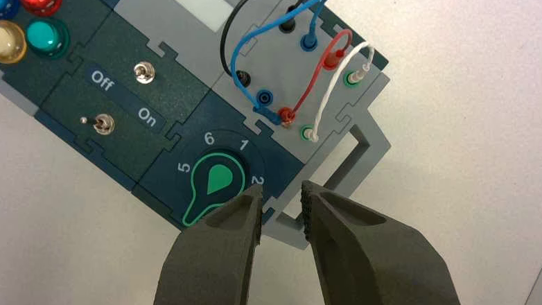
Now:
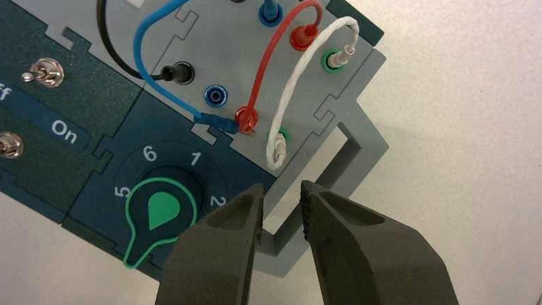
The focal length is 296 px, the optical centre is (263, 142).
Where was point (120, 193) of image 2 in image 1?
[182, 168]
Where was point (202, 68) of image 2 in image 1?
[256, 77]
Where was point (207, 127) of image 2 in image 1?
[256, 120]
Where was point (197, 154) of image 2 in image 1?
[245, 142]
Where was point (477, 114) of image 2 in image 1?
[462, 136]
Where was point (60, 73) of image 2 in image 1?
[152, 73]
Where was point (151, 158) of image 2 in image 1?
[210, 142]
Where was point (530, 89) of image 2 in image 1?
[503, 118]
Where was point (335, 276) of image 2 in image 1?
on the gripper
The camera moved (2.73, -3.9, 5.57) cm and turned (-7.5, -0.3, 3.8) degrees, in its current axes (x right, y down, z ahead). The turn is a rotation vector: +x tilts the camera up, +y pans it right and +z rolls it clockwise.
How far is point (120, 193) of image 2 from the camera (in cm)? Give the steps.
Same point in image 1: (182, 168)
Lens distortion: small
With the camera's turn undone = (182, 168) rotated by (7.5, 0.3, -3.8) degrees = (185, 134)
Parallax in x = 185 − 120 = 65 px
Pixels from centre = 185 − 263 = -78 px
Depth = (focal length × move right − pixels from centre × move ahead) ÷ parallax = (296 × 2.73 − (-78) × 5.57) ÷ 65 = (808.08 − (-434.46)) ÷ 65 = 1242.54 ÷ 65 = 19.1 cm
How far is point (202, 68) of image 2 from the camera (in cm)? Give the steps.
Same point in image 1: (256, 77)
Lens distortion: small
With the camera's turn undone = (256, 77) rotated by (7.5, 0.3, -3.8) degrees = (252, 36)
Parallax in x = 252 − 202 = 50 px
Pixels from centre = 252 − 263 = -11 px
Depth = (focal length × move right − pixels from centre × move ahead) ÷ parallax = (296 × 2.73 − (-11) × 5.57) ÷ 50 = (808.08 − (-61.27)) ÷ 50 = 869.35 ÷ 50 = 17.4 cm
